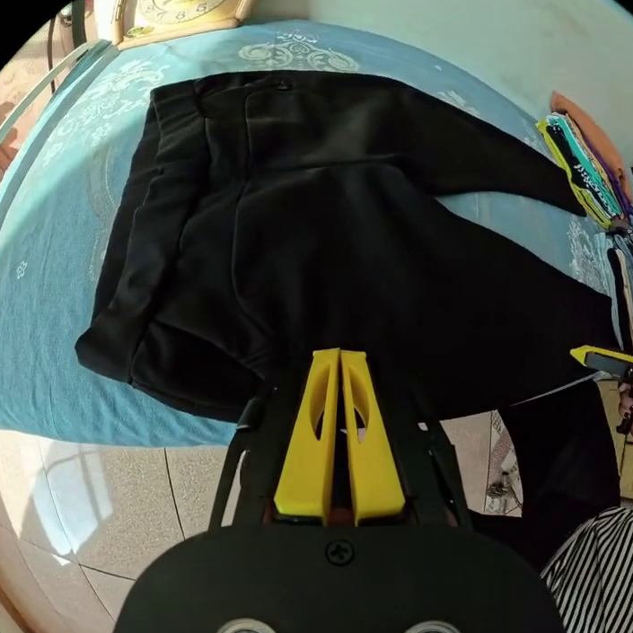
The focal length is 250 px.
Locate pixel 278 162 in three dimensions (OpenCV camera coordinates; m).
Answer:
(-0.050, -0.196, 0.295)

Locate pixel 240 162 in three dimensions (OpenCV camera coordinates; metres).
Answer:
(-0.095, -0.192, 0.282)

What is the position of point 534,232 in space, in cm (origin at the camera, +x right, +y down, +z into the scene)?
(45.7, -20.5, 40.9)

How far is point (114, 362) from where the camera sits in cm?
19.8

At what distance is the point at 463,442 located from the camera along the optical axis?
899 millimetres

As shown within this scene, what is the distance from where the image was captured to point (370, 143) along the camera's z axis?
31.3 cm

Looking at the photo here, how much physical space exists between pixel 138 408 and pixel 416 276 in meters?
0.343

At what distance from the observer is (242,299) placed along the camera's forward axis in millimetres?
246

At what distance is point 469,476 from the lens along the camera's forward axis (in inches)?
34.85

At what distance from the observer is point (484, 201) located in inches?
15.17

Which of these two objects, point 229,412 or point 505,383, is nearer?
point 229,412

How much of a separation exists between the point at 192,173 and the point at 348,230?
200mm

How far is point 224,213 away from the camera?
260mm

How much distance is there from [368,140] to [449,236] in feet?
0.583

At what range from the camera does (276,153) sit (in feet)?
0.974

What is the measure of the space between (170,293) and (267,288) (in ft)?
0.322

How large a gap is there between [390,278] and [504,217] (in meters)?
0.329

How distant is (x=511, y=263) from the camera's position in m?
0.349

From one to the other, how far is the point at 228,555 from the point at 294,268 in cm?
24.6

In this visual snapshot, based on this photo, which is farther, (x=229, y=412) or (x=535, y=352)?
(x=535, y=352)

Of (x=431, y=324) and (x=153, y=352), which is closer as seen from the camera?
(x=153, y=352)
